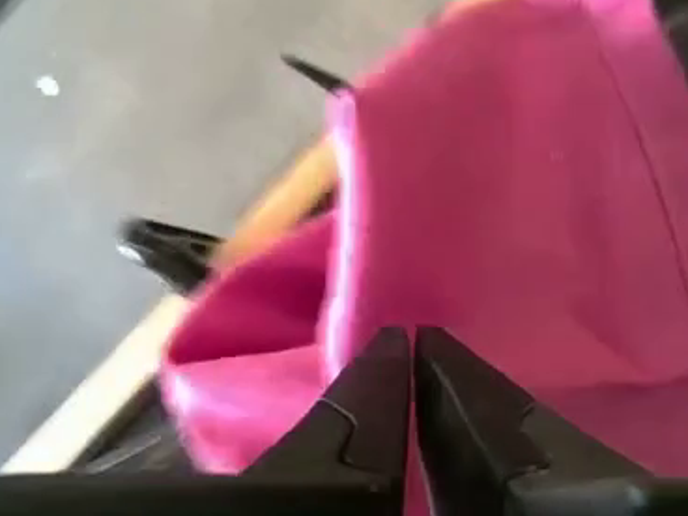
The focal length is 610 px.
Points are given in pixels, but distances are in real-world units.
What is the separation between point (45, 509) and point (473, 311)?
95mm

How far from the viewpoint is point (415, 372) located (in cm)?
9.2

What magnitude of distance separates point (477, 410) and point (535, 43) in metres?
0.096

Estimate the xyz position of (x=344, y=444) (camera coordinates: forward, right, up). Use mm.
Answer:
(64, 0, -20)

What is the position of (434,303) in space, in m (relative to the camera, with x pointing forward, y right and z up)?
(0.117, 0.018, -0.009)

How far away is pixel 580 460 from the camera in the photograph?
0.200 ft

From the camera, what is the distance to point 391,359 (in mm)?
87

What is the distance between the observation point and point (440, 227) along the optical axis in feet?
0.393

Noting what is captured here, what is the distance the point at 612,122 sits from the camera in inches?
5.33

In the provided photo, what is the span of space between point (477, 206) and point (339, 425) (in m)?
0.069

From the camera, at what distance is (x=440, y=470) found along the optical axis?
8.2cm

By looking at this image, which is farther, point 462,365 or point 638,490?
point 462,365

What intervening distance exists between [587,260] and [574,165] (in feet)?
0.070

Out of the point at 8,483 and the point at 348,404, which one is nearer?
the point at 8,483

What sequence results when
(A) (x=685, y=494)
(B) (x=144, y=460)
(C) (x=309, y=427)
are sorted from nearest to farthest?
1. (A) (x=685, y=494)
2. (C) (x=309, y=427)
3. (B) (x=144, y=460)

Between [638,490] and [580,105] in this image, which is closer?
[638,490]

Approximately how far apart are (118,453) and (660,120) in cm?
25.6

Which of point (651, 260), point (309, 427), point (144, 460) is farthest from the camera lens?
point (144, 460)

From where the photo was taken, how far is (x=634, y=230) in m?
0.133

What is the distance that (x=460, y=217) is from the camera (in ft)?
0.400

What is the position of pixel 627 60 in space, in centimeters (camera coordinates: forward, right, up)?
(13.6, 6.5, 4.5)

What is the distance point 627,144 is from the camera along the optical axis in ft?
0.442
